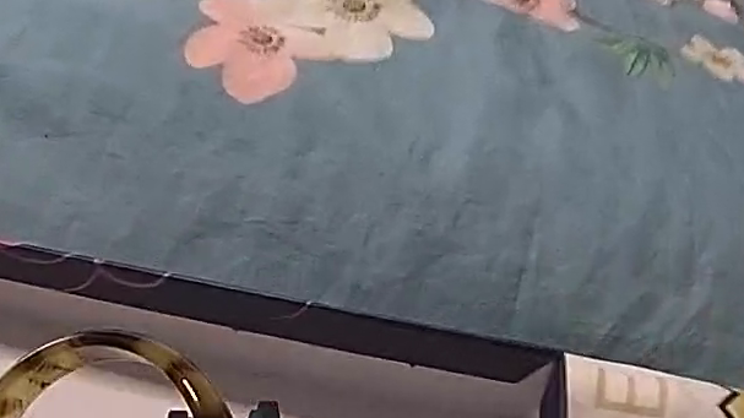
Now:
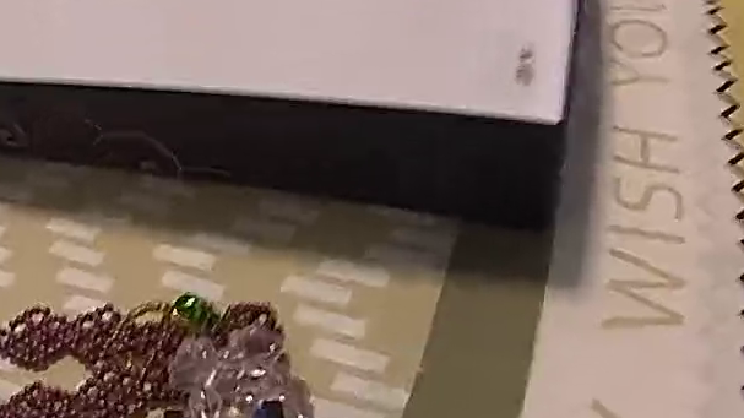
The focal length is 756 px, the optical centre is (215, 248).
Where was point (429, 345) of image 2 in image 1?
out of view
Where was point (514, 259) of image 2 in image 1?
out of view
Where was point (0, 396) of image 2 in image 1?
out of view
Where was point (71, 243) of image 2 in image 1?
out of view
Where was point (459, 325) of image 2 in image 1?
out of view
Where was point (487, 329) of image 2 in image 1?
out of view
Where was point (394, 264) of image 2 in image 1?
out of view
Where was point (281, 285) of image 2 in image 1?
out of view
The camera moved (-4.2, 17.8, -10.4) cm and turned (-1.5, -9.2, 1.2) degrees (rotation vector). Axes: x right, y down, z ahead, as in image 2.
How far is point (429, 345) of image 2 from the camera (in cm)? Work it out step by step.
In image 1: out of view, so can't triangulate
Depth by eye ≈ 15.1 cm
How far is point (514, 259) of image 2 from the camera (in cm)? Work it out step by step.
In image 1: out of view, so can't triangulate
Depth by eye ≈ 16.0 cm
